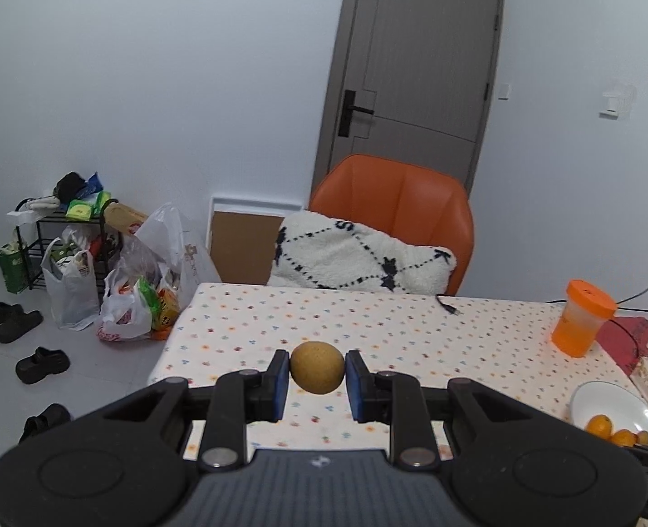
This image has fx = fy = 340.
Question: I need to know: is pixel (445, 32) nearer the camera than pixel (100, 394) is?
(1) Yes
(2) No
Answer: (2) No

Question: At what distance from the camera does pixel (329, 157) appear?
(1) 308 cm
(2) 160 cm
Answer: (2) 160 cm

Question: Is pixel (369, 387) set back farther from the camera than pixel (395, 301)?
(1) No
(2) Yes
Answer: (1) No

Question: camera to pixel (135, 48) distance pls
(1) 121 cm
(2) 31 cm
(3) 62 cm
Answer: (1) 121 cm

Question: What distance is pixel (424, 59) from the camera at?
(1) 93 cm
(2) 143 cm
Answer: (2) 143 cm

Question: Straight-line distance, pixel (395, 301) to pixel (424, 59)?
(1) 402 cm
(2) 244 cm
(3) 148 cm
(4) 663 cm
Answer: (3) 148 cm

